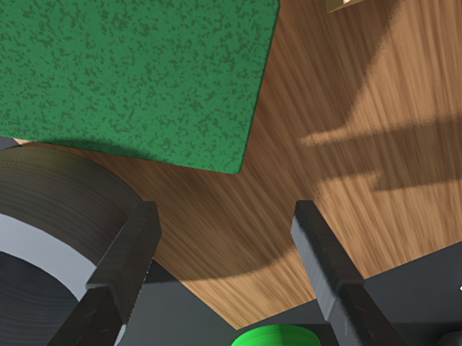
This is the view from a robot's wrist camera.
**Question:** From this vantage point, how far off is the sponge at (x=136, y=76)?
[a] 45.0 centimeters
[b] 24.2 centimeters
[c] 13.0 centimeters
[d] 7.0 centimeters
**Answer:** d

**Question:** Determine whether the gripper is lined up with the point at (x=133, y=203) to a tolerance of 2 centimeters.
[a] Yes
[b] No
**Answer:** b

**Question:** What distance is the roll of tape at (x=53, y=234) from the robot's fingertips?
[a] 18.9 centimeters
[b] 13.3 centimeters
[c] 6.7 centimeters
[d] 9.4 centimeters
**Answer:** c

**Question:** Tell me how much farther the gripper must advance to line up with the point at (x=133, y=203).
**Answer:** 1.5 centimeters

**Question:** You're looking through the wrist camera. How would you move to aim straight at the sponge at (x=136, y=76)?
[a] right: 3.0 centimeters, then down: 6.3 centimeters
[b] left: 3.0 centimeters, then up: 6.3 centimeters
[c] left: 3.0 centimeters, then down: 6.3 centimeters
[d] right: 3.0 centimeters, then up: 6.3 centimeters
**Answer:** b

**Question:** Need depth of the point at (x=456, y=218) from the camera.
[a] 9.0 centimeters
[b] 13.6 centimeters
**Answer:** b

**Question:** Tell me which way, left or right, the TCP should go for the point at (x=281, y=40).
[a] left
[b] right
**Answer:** b

